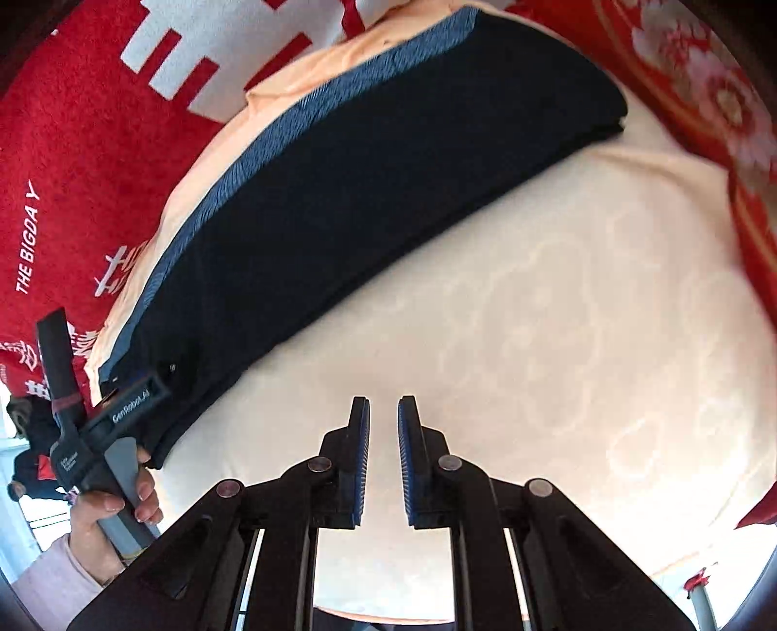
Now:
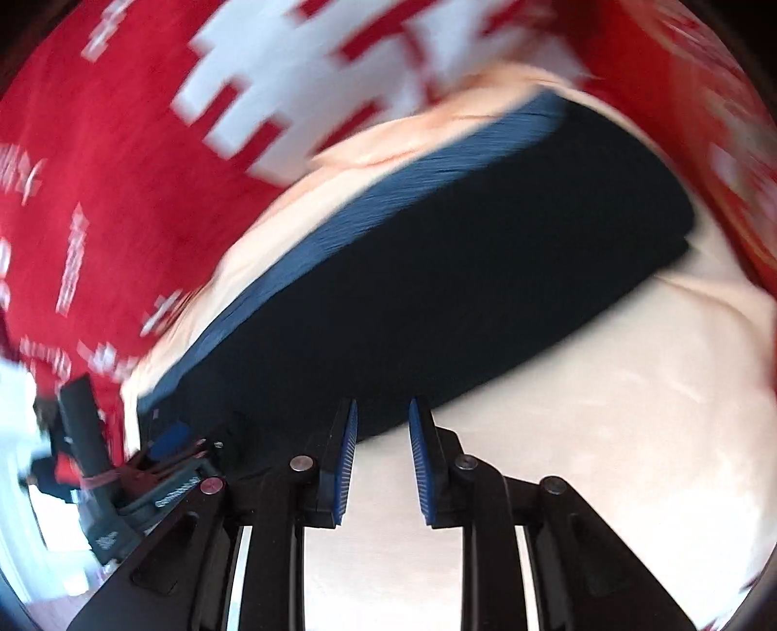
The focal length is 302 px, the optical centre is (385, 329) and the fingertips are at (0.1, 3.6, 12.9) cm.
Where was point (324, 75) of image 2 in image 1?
[254, 17]
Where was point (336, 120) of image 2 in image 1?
[265, 56]
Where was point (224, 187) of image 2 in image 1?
[164, 133]
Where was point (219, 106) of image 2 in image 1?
[162, 52]
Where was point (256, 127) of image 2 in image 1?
[192, 70]
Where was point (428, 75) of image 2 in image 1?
[350, 10]
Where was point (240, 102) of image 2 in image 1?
[179, 48]
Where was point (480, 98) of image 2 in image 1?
[404, 25]
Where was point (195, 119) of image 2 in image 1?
[140, 67]
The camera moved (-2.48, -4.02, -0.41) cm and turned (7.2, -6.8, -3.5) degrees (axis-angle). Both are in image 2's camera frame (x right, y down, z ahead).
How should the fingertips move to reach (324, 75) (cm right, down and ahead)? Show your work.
In image 1: (254, 17)
Lens distortion: too large to triangulate
Depth ~ 15.6 cm
Right of the camera ~ -4.4 cm
Down from the camera ~ -18.2 cm
From the fingertips = (right, down, depth) - fingertips = (-4.4, -18.2, 15.6) - (0.1, 3.6, 12.9) = (-4.5, -21.8, 2.7) cm
If I closed now, would that point be between the fingertips? no
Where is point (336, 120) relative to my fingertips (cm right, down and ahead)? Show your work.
In image 1: (265, 56)
Lens distortion: too large to triangulate
Depth ~ 19.6 cm
Right of the camera ~ -3.9 cm
Down from the camera ~ -16.7 cm
From the fingertips = (right, down, depth) - fingertips = (-3.9, -16.7, 19.6) - (0.1, 3.6, 12.9) = (-4.0, -20.3, 6.7) cm
If I closed now, would that point be between the fingertips? no
